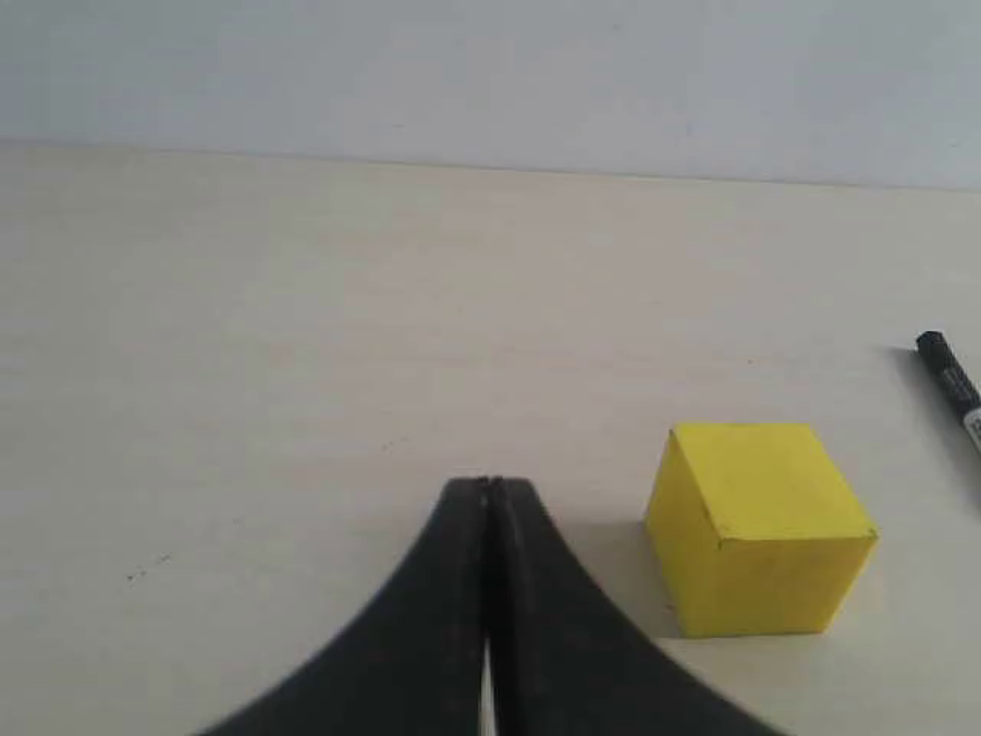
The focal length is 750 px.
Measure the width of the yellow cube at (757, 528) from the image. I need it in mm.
96 mm
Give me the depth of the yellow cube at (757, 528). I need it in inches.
11 in
